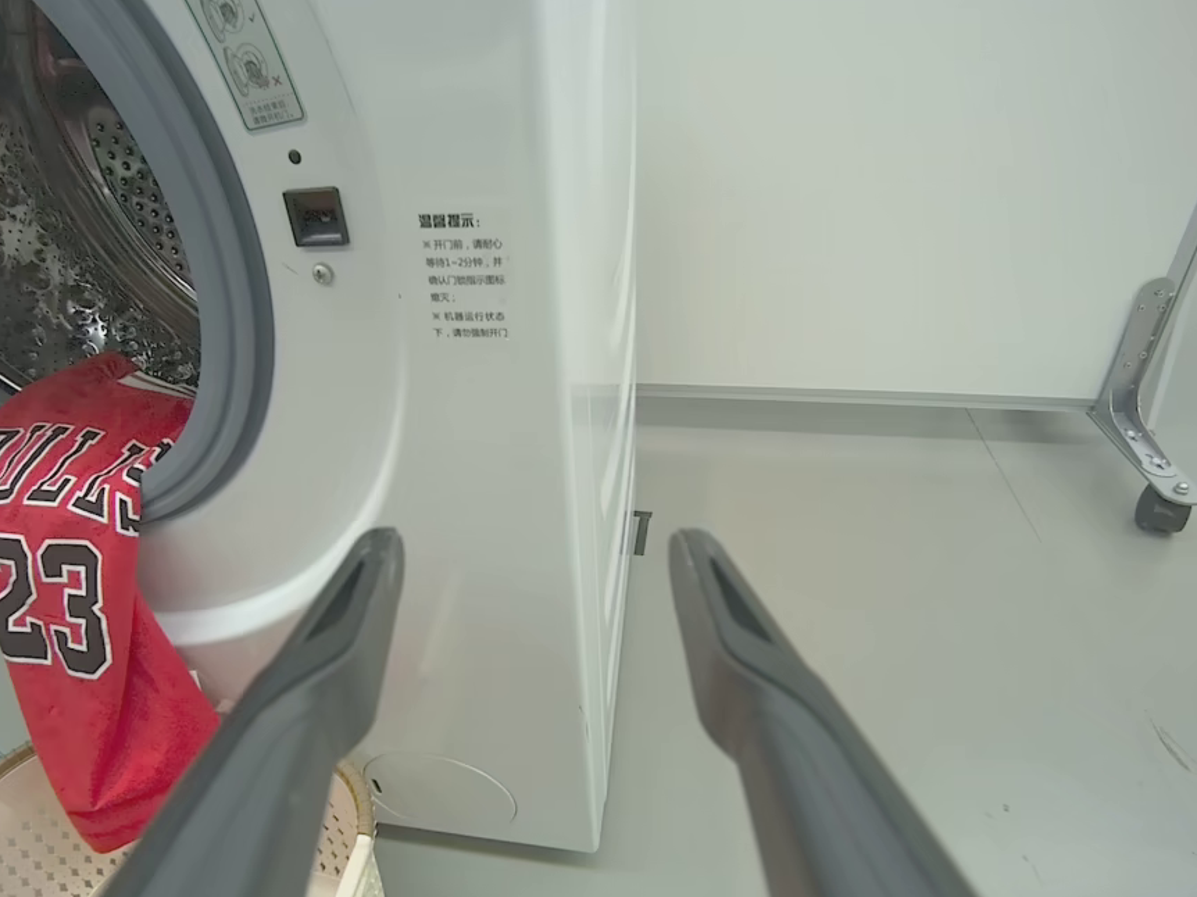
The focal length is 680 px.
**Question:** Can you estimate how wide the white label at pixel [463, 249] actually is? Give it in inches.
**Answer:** 1.3 inches.

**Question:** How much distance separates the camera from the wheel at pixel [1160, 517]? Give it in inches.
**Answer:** 27.9 inches.

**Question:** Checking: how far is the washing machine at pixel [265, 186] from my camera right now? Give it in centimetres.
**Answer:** 25.6 centimetres.

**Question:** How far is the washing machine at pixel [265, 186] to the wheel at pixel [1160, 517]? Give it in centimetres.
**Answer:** 92.4 centimetres.

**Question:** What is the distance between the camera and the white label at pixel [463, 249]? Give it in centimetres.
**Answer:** 23.8 centimetres.

